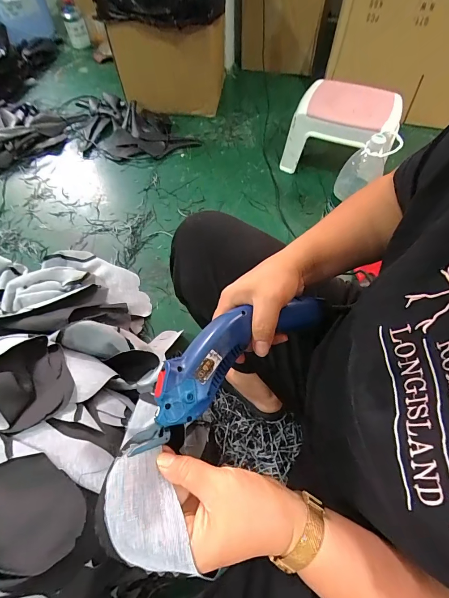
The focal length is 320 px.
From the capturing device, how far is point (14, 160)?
44.56 inches

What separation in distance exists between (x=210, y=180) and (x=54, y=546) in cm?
103.4

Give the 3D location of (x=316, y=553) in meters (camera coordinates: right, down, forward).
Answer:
(0.068, 0.188, 0.238)

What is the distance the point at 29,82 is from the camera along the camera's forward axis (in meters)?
1.329

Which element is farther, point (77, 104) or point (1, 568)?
point (77, 104)

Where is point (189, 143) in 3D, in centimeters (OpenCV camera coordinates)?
(-13.4, -58.1, 119.6)

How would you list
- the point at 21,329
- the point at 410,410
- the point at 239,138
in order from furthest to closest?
1. the point at 239,138
2. the point at 21,329
3. the point at 410,410

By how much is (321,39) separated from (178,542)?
5.702 ft

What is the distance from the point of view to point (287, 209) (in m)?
1.059

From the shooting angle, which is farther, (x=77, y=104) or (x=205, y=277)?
(x=77, y=104)

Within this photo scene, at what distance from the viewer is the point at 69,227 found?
3.358 feet

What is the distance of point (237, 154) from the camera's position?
1.176 m

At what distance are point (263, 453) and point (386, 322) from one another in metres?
0.527

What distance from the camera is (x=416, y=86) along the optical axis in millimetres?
1143

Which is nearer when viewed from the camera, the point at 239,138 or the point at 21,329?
the point at 21,329

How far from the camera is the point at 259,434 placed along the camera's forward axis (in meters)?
0.700

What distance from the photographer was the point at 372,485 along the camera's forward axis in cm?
24.7

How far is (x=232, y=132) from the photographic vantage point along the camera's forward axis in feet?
4.074

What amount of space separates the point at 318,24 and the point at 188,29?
0.612 metres

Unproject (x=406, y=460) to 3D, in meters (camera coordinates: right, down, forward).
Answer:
(0.123, 0.109, 0.222)

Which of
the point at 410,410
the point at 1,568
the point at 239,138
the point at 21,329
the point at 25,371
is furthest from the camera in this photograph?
the point at 239,138

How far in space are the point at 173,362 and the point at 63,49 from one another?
1.745 meters

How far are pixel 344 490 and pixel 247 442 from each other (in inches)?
17.09
